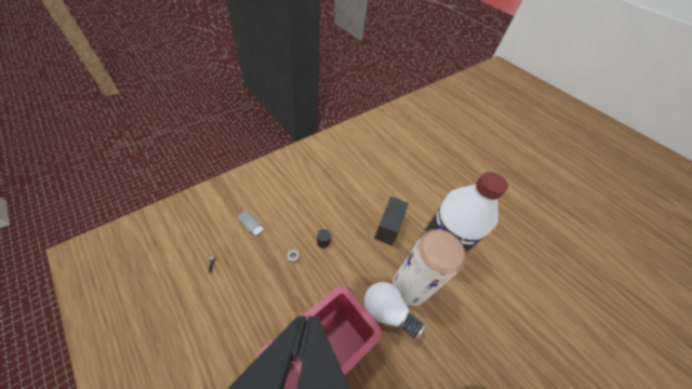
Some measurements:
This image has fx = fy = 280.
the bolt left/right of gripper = left
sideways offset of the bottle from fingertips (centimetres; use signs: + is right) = 17
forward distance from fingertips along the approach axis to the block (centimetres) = 26
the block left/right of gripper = right
